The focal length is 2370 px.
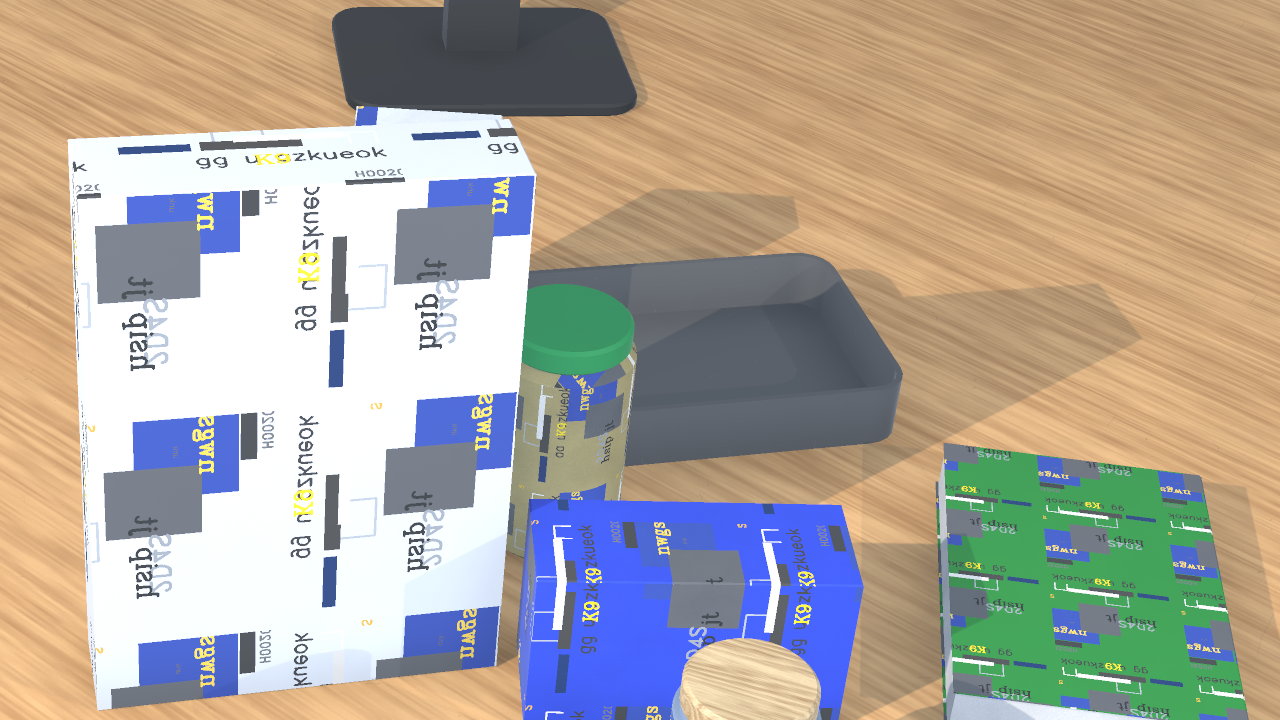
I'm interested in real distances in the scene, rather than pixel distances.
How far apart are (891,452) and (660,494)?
155 mm

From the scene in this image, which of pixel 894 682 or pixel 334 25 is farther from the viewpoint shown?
pixel 334 25

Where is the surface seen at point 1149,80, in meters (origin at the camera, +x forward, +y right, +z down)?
(1.921, 0.413, -0.227)

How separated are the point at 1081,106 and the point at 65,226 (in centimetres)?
79.6

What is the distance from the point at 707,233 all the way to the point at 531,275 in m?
0.187

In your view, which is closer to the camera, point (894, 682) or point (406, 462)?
point (406, 462)

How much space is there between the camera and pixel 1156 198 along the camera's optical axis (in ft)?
5.751

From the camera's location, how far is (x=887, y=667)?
4.187 feet

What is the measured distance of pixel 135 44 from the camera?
1.801 meters

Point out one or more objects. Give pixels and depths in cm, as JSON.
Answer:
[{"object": "monitor", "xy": [482, 60], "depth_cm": 181.3}, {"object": "jar", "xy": [571, 401], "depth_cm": 125.6}]

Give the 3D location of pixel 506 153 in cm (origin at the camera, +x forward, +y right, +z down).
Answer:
(109.6, -6.2, -9.6)

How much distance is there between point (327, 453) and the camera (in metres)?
1.139

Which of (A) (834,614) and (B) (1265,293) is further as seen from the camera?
(B) (1265,293)

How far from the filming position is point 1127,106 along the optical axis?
1.877 m

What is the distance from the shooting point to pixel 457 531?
3.896ft

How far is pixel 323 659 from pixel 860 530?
13.33 inches

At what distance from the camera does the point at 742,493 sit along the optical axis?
4.578 feet

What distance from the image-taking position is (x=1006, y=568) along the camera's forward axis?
1.310 metres
